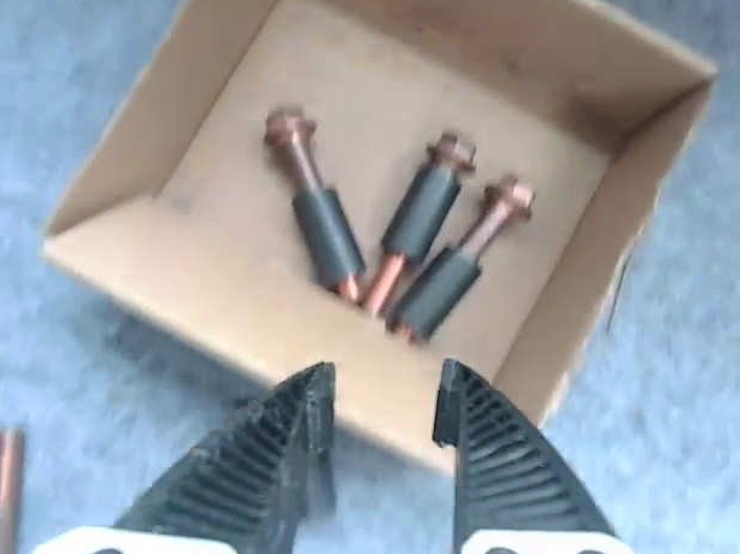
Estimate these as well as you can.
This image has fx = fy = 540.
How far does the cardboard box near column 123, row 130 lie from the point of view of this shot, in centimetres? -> 16.5 centimetres
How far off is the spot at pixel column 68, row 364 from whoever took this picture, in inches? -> 8.0 inches
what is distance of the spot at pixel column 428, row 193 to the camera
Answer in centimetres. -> 19.4 centimetres
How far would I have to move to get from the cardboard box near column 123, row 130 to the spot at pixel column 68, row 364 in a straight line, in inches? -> 3.7 inches
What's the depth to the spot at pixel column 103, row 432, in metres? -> 0.204 metres
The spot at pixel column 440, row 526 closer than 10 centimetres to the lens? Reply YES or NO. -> NO
